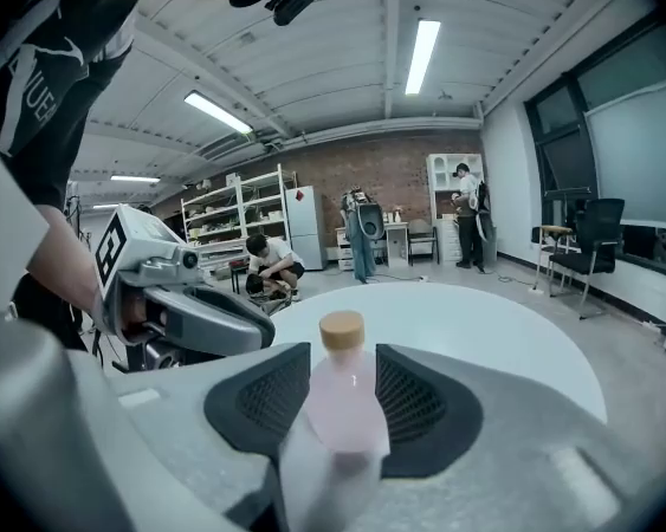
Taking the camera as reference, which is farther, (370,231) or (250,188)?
(250,188)

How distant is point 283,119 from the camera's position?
2578 mm

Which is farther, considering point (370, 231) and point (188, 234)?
point (188, 234)

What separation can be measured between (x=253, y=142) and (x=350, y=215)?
2501mm

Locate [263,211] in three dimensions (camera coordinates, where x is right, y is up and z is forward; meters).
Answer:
(-1.494, 1.156, 3.576)

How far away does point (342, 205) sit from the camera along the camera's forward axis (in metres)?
2.354

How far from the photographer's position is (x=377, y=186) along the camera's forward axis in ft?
10.056

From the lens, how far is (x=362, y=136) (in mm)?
2866

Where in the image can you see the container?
[347, 415]

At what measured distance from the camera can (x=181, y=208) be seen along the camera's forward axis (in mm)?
3927

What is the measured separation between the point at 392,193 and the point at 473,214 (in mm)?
1486

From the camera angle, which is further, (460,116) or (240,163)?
(240,163)

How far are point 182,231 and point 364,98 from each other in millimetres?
5156

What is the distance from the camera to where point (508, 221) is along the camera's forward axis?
6.993 feet

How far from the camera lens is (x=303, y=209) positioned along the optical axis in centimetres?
293.6

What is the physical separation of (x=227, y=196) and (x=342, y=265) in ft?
10.154

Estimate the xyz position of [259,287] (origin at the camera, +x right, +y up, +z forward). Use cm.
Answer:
(-81.7, -24.8, 192.4)

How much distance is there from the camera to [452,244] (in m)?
2.452
